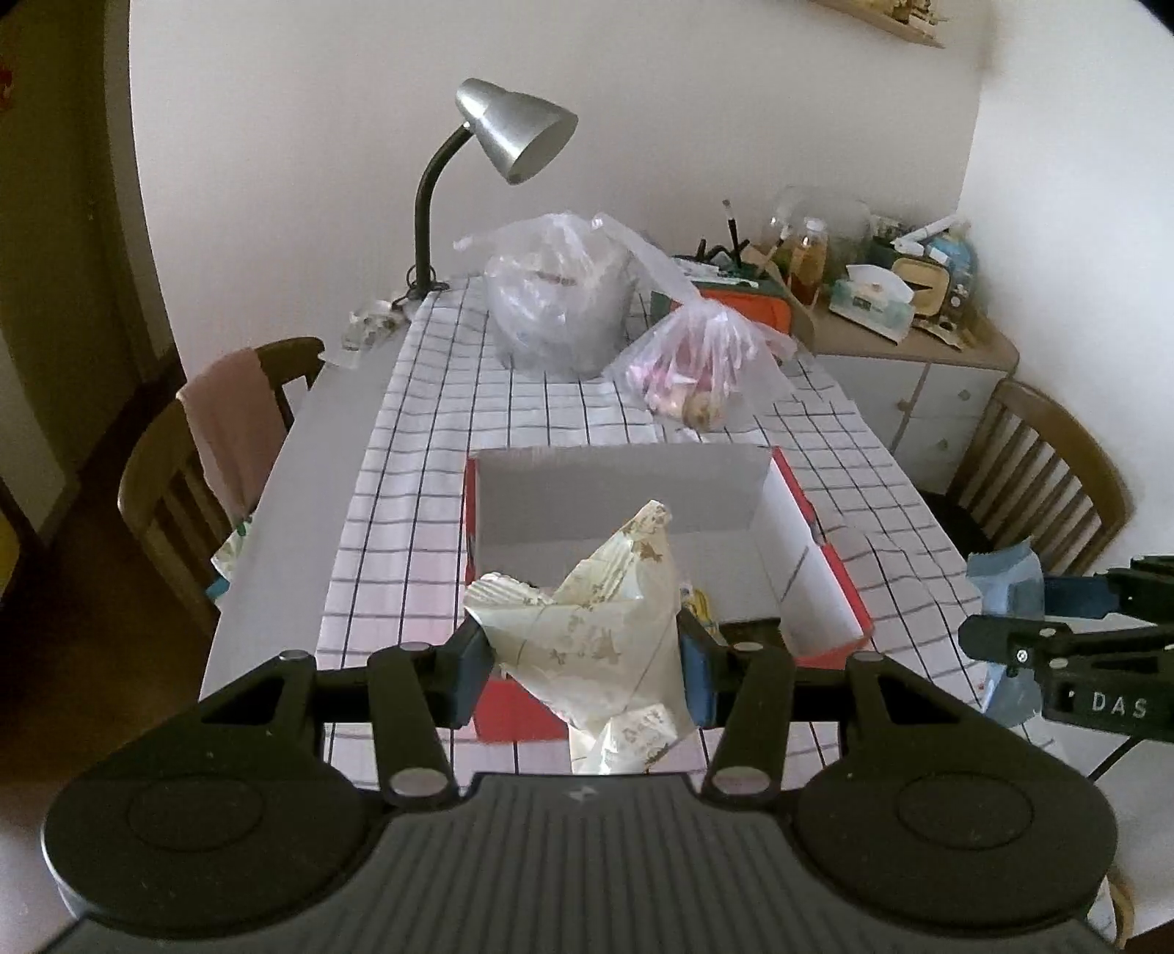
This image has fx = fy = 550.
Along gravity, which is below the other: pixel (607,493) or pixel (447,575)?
pixel (447,575)
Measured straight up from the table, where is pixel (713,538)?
roughly 0 mm
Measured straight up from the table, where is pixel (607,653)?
roughly 281 mm
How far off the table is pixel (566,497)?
roughly 56 mm
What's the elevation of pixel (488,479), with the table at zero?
roughly 82 mm
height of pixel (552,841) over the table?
roughly 332 mm
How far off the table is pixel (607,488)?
roughly 64 mm
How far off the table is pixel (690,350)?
roughly 91 mm
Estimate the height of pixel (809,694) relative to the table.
roughly 311 mm
